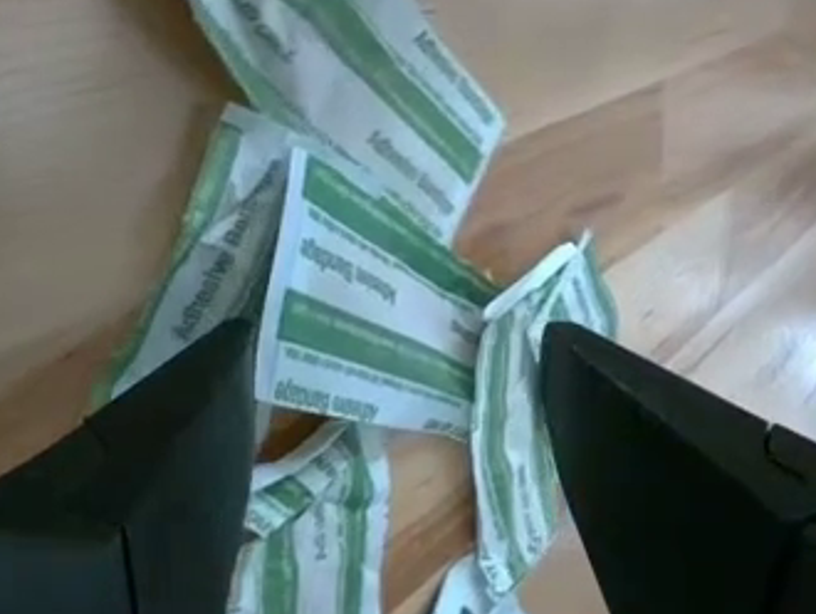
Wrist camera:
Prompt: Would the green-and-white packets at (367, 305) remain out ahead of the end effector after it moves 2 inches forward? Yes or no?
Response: no

